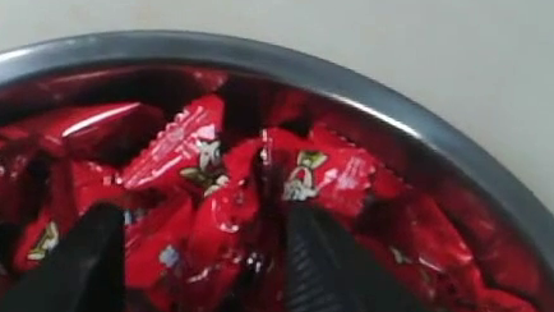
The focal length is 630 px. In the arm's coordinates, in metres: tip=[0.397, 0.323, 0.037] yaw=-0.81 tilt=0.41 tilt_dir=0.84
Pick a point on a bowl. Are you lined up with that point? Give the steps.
Bowl: at (188, 44)
Spot straight below the gripper: (209, 223)
Gap right in the image ≈ -0.005 m
Gap up in the image ≈ 0.041 m
Image right, in the arm's axes = (cos(yaw), sin(yaw)) = (cos(-0.81), sin(-0.81)) = (0.689, -0.724)
Image up, in the arm's axes = (-sin(yaw), cos(yaw)) = (0.724, 0.689)
Move = gap right × image right + gap up × image up = -0.005 × (0.689, -0.724) + 0.041 × (0.724, 0.689) = (0.026, 0.032) m
Goal = tip + move = (0.397, 0.323) + (0.026, 0.032) = (0.423, 0.355) m
Length of the move = √(0.026² + 0.032²) = 0.041 m
Lined up (within 0.02 m)? 0.041 ≥ 0.02, so no
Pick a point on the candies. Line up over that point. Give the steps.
Candies: at (193, 170)
Spot straight below the gripper: (209, 223)
Gap right in the image ≈ -0.004 m
Gap up in the image ≈ 0.012 m
Image right, in the arm's axes = (cos(yaw), sin(yaw)) = (cos(-0.81), sin(-0.81)) = (0.689, -0.724)
Image up, in the arm's axes = (-sin(yaw), cos(yaw)) = (0.724, 0.689)
Move = gap right × image right + gap up × image up = -0.004 × (0.689, -0.724) + 0.012 × (0.724, 0.689) = (0.006, 0.011) m
Goal = tip + move = (0.397, 0.323) + (0.006, 0.011) = (0.403, 0.334) m
Length of the move = √(0.006² + 0.011²) = 0.013 m
Lined up before the move (within 0.02 m)? 0.013 < 0.02, so yes
